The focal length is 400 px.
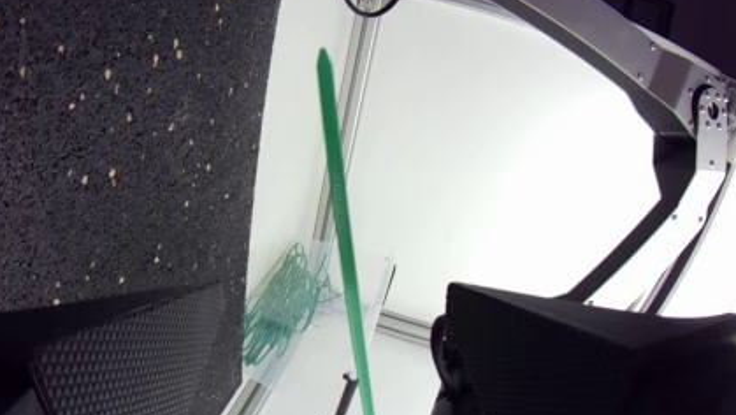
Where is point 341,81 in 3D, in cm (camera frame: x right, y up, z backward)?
(-4.6, 22.6, -69.5)

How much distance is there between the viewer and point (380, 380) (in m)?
0.796

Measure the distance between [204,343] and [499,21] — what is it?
70.8 cm

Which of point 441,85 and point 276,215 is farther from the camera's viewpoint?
point 441,85

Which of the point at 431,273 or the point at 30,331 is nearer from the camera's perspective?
the point at 30,331

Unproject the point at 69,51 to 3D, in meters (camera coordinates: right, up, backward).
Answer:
(-0.134, 0.069, -0.133)

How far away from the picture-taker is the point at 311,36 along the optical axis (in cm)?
47.1

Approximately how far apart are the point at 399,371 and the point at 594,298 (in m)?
0.622

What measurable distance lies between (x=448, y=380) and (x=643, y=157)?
0.655 metres

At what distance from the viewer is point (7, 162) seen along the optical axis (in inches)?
4.59

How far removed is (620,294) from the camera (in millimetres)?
290

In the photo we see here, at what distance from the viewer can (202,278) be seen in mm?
347

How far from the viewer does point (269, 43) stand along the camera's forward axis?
0.336 meters

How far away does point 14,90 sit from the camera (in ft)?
0.360

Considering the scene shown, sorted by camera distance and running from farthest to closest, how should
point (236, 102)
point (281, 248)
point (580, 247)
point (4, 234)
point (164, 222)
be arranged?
point (580, 247) → point (281, 248) → point (236, 102) → point (164, 222) → point (4, 234)

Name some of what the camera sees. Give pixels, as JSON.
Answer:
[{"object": "tie", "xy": [331, 138]}]

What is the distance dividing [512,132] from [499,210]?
0.160 meters

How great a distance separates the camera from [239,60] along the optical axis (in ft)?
0.967
